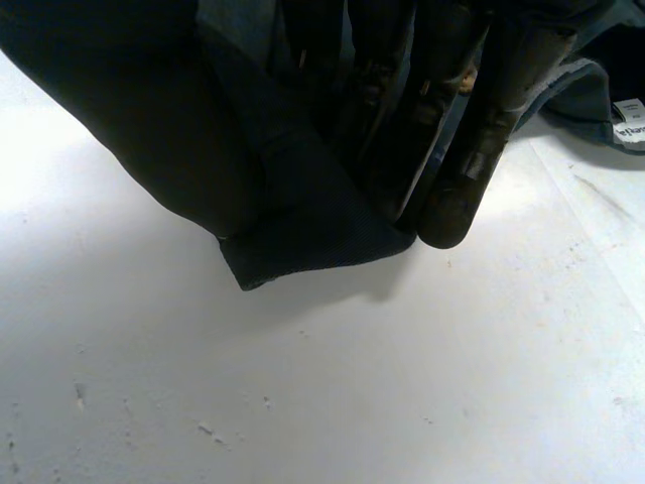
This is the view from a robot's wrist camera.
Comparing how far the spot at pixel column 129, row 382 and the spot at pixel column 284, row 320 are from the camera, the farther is the spot at pixel column 284, row 320.
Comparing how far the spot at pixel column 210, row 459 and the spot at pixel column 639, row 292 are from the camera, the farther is the spot at pixel column 639, row 292.
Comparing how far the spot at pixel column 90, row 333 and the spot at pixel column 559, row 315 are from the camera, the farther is the spot at pixel column 559, row 315.
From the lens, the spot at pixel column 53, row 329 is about 0.096 m away.
